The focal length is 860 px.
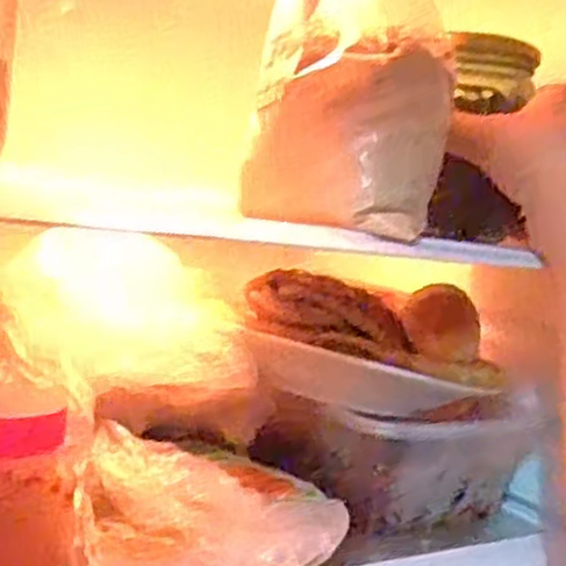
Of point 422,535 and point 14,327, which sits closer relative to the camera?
point 14,327

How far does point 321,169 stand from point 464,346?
0.141 metres

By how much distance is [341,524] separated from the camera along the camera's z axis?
40.3cm

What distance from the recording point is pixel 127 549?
336 mm

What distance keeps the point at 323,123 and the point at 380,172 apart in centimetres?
3.8

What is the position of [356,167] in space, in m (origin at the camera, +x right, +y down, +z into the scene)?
(0.033, -0.051, 0.388)

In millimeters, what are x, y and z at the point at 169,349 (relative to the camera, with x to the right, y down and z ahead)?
(-55, 32, 415)

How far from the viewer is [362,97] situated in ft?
1.267

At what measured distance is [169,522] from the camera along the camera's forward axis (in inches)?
13.37

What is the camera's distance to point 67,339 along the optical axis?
409mm

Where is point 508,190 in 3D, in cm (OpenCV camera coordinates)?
(10.8, -4.4, 41.6)

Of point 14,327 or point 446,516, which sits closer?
point 14,327

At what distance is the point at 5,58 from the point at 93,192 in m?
0.096

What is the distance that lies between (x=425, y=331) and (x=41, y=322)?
208 millimetres

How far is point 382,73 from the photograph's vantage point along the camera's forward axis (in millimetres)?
382

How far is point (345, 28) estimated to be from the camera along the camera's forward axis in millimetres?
417

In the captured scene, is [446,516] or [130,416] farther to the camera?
[446,516]

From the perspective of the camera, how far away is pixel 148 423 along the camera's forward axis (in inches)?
17.20

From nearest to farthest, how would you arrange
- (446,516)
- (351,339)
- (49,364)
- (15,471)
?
(15,471)
(49,364)
(351,339)
(446,516)

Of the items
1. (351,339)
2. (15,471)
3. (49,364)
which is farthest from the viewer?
(351,339)

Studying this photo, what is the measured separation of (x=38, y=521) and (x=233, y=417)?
150mm

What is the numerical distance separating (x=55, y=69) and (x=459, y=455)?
0.446 m

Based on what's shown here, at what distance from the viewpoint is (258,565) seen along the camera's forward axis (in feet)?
1.191
